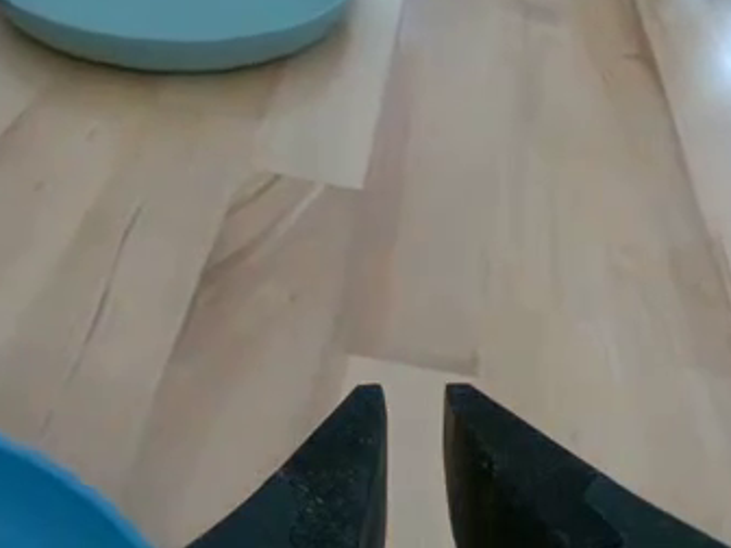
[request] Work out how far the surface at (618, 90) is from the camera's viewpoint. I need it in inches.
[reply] I'd estimate 13.8 inches.
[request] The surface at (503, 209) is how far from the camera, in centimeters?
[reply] Close to 27.3 centimeters.
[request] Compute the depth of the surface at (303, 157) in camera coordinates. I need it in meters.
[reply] I'd say 0.278 meters.
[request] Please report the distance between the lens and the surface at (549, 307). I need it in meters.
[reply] Roughly 0.241 meters.
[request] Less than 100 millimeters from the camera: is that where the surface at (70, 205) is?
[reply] No.
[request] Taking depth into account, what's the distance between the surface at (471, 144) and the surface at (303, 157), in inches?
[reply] Around 2.9 inches.
